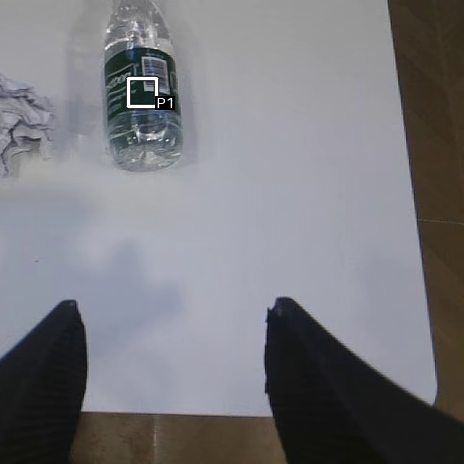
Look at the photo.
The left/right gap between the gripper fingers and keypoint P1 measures two centimetres left.
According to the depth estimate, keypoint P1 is thirty-six centimetres from the camera.
